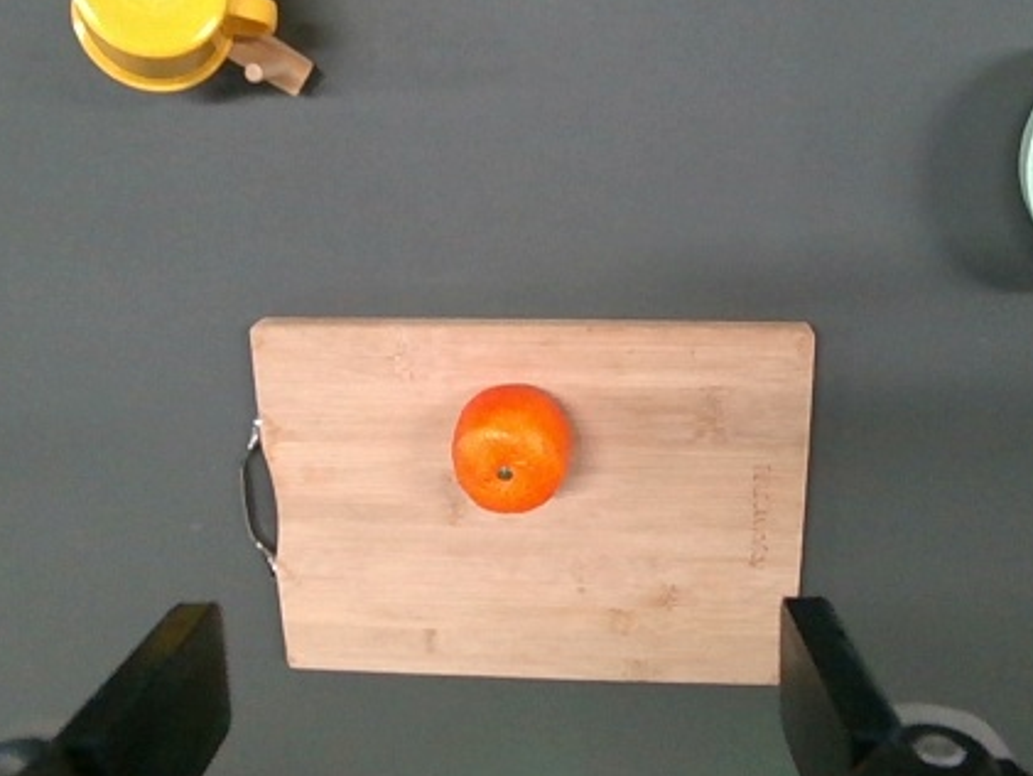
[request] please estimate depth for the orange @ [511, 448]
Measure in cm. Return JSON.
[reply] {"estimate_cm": 51.4}
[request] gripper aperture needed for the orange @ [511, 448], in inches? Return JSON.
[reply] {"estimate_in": 2.6}
